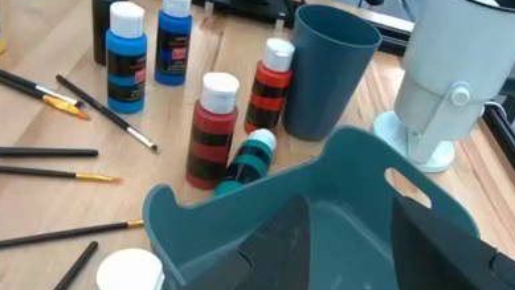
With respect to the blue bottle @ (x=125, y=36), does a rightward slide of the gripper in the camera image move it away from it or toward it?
Away from it.

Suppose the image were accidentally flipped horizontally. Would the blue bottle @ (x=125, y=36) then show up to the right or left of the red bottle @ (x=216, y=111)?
Right.

